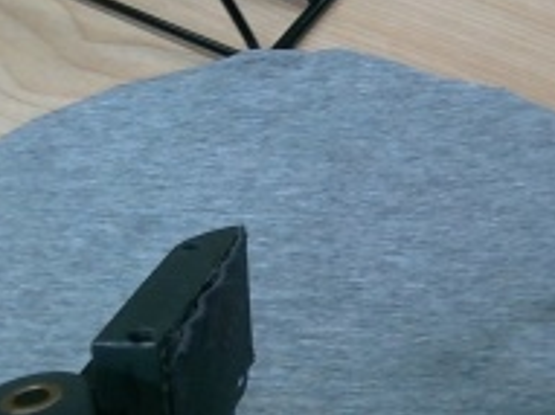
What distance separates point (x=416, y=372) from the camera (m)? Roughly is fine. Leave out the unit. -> 0.13
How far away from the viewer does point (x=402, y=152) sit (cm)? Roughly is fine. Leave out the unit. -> 16
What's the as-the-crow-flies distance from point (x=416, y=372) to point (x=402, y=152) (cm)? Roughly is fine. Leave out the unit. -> 6
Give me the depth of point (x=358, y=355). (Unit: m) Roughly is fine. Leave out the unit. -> 0.14
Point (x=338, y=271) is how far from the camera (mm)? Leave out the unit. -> 150
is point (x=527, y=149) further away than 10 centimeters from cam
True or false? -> true
